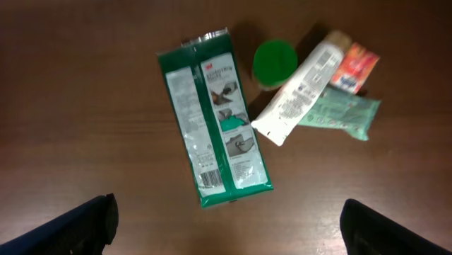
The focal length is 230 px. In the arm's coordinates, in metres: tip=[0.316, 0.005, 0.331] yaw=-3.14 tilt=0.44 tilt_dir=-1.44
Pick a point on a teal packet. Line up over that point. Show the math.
Teal packet: pixel (198, 66)
Where the gripper would land: (235, 147)
Offset right in the picture: about -0.069 m
Offset up in the picture: about 0.146 m
Picture right, in the arm's axes = (cos(yaw), sin(yaw)) = (cos(-3.14), sin(-3.14)) = (-1.000, -0.002)
Picture up, in the arm's axes = (-sin(yaw), cos(yaw)) = (0.002, -1.000)
Move = offset right * picture right + offset up * picture up = -0.069 * (-1.000, -0.002) + 0.146 * (0.002, -1.000) = (0.069, -0.146) m
Target = tip + move = (0.316, 0.005) + (0.069, -0.146) = (0.385, -0.141) m
Length of the move = sqrt(0.069^2 + (-0.146)^2) = 0.161 m
Lined up before the move (within 0.02 m)? 0.161 >= 0.02, so no
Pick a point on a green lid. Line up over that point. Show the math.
Green lid: pixel (275, 64)
Where the gripper would land: (235, 147)
Offset right in the picture: about 0.060 m
Offset up in the picture: about 0.130 m
Picture right, in the arm's axes = (cos(yaw), sin(yaw)) = (cos(-3.14), sin(-3.14)) = (-1.000, -0.002)
Picture up, in the arm's axes = (-sin(yaw), cos(yaw)) = (0.002, -1.000)
Move = offset right * picture right + offset up * picture up = 0.060 * (-1.000, -0.002) + 0.130 * (0.002, -1.000) = (-0.060, -0.130) m
Target = tip + move = (0.316, 0.005) + (-0.060, -0.130) = (0.256, -0.125) m
Length of the move = sqrt((-0.060)^2 + (-0.130)^2) = 0.143 m
Lined up before the move (within 0.02 m)? 0.143 >= 0.02, so no
